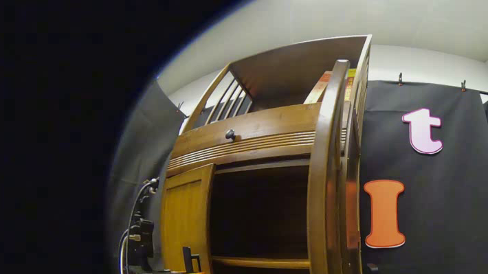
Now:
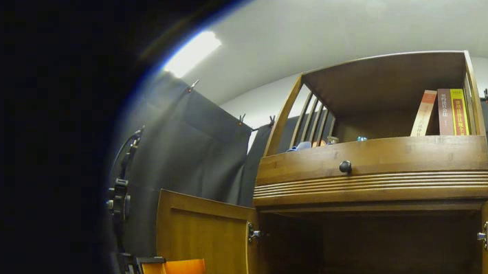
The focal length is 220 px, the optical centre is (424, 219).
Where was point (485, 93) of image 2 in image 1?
[399, 77]
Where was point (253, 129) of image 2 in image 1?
[186, 116]
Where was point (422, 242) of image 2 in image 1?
hidden
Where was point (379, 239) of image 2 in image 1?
[275, 213]
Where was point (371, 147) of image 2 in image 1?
[254, 118]
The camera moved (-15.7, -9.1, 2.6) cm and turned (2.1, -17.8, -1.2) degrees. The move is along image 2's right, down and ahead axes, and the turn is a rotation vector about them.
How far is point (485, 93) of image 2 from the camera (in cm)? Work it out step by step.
Match in image 1: (399, 77)
Lens distortion: too large to triangulate
Depth by eye ≈ 109.5 cm
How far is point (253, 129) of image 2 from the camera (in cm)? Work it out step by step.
Match in image 1: (186, 116)
Lens distortion: too large to triangulate
Depth by eye ≈ 108.8 cm
